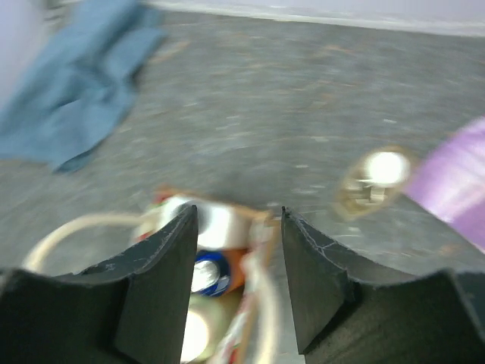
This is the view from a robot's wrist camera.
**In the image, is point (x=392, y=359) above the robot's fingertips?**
no

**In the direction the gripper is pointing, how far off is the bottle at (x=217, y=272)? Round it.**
5 cm

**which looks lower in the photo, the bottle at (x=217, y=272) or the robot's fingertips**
the bottle at (x=217, y=272)

